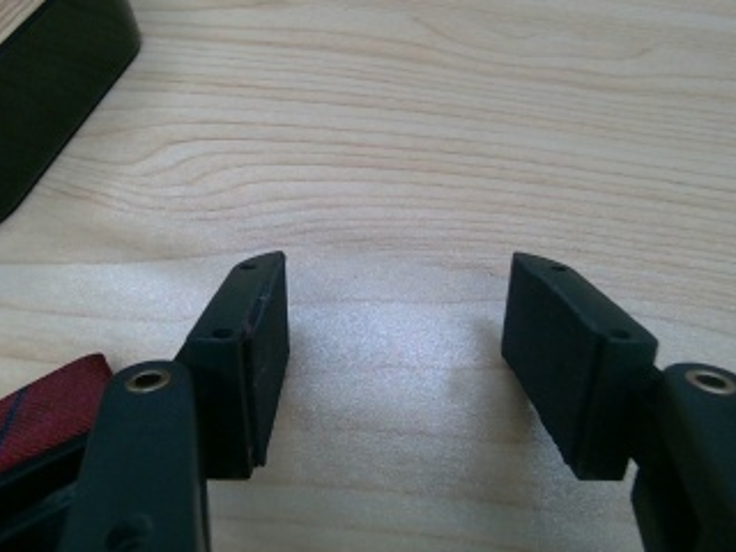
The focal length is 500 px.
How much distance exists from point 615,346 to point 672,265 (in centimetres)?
7.2

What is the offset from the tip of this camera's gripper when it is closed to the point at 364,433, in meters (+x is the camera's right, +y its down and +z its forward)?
(-0.007, 0.025, -0.011)

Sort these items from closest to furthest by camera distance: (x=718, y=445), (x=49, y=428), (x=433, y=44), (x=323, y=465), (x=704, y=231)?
(x=718, y=445) < (x=49, y=428) < (x=323, y=465) < (x=704, y=231) < (x=433, y=44)

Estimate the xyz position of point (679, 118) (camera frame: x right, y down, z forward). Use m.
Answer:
(0.091, -0.046, 0.148)

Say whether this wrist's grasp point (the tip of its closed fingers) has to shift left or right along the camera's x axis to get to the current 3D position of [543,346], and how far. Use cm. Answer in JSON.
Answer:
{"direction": "right", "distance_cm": 2.2}

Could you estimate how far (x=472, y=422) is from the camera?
0.338ft

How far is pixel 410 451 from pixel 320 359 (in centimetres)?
2.7

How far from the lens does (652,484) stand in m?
0.07

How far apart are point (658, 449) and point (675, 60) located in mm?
146

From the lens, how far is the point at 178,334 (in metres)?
0.11

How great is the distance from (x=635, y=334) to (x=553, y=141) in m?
0.09

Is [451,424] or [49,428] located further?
[451,424]

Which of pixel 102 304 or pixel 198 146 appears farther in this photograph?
pixel 198 146

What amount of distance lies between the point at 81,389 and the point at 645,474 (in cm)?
8.7

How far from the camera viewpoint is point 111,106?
0.473 ft

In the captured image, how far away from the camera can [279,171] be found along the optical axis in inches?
5.27

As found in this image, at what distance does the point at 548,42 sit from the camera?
6.44 inches

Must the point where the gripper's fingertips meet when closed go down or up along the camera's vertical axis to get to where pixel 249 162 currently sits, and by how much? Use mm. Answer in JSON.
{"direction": "up", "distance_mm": 37}

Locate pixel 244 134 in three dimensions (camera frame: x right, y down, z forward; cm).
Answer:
(-3.5, -4.0, 14.0)

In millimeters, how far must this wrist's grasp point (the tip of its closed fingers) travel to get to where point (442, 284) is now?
14

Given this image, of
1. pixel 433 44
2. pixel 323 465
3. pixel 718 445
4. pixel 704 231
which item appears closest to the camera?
pixel 718 445

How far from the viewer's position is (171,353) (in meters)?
0.11

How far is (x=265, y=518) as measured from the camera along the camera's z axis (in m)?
0.09

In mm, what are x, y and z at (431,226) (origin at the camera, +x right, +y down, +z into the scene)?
(16, -12, 126)

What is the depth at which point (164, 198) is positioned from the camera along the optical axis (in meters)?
0.13

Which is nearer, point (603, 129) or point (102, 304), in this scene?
point (102, 304)

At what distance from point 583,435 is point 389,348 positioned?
0.05m
